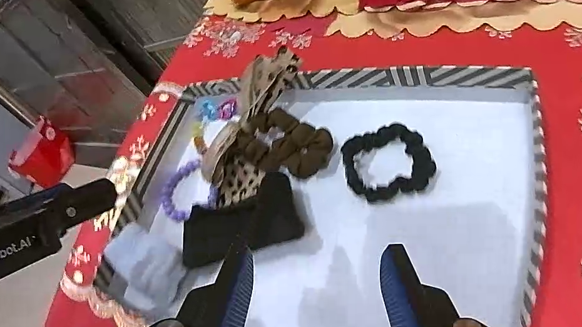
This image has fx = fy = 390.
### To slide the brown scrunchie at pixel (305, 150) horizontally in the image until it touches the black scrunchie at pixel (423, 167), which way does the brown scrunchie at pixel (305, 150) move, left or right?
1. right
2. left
1.

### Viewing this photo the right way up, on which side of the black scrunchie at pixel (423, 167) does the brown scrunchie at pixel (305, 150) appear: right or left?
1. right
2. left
2.

